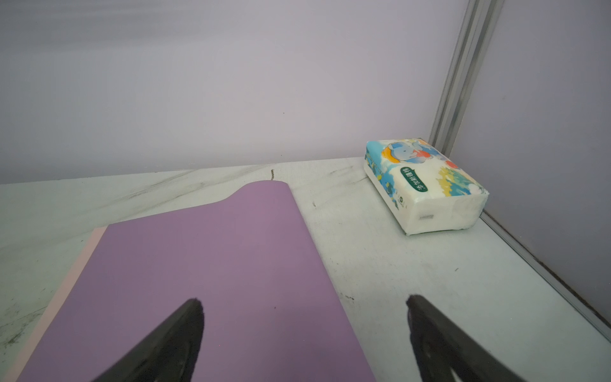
Q1. To set a cup down as far from the tissue pack as possible, which side of the image should it go on, left or right?
A1. left

Q2. Is less or more of the tissue pack found on the photo's right half than on its left half?
A2. more

